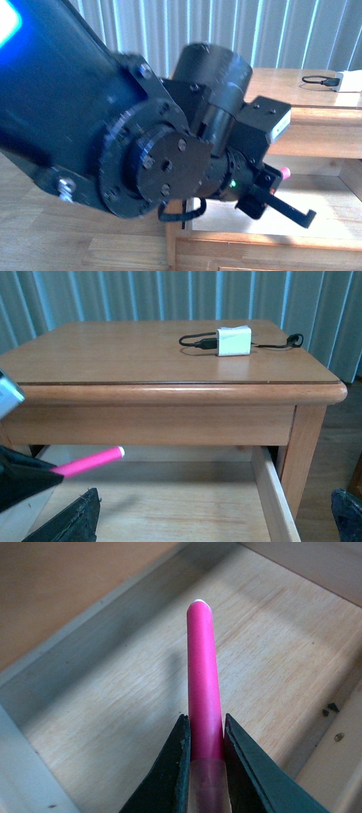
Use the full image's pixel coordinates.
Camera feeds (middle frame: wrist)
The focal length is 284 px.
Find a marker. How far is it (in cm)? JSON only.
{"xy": [88, 461], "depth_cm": 31.8}
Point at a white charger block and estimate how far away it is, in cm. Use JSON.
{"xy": [233, 341], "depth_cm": 39.6}
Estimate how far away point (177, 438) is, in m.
0.37
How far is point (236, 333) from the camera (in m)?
0.39
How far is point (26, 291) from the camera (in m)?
1.27
